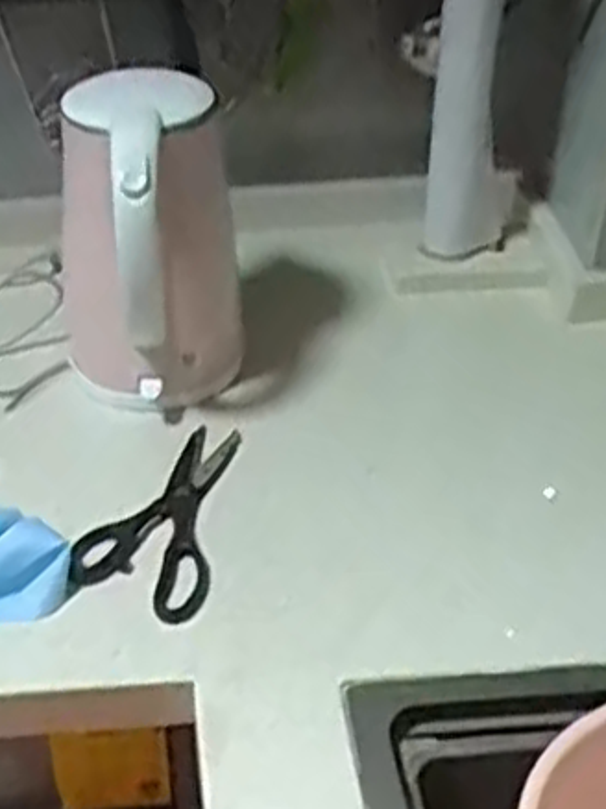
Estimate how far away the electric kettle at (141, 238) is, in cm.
94.7
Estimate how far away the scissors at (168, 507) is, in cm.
88.5
